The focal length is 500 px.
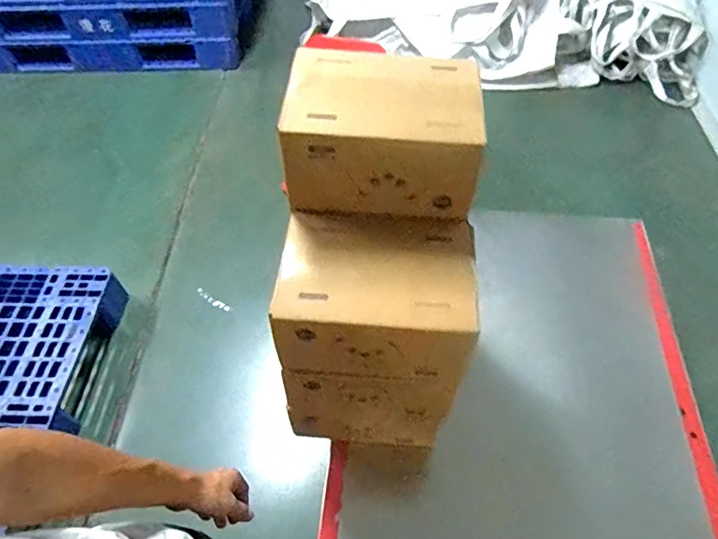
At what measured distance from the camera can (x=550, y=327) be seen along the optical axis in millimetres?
927

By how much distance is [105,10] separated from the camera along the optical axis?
2.329 metres

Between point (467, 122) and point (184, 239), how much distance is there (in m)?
1.586

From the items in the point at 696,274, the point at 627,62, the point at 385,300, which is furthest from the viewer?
the point at 627,62

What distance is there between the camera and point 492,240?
1.035 m

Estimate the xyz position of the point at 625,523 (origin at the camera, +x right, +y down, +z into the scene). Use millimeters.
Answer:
(412, 393, 740)

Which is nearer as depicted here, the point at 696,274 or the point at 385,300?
the point at 385,300

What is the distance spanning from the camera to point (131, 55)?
2.559 metres

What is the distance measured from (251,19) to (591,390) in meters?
2.462

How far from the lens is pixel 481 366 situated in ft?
3.172

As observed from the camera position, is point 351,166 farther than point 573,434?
No

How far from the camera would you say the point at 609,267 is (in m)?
0.946

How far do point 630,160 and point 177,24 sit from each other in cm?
220.9

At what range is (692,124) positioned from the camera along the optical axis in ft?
7.280

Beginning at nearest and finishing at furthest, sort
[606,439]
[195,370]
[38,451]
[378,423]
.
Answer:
[38,451] < [378,423] < [606,439] < [195,370]

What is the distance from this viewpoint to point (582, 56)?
2.416m

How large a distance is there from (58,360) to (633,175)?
2.464 metres

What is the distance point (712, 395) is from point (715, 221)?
821 mm

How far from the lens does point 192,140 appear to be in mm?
2504

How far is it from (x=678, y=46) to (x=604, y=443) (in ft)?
6.905

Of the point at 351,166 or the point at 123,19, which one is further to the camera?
the point at 123,19

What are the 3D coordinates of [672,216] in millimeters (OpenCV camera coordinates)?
(1418, -236, 2238)

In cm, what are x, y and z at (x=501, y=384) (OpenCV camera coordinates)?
(27.4, 22.1, 94.4)
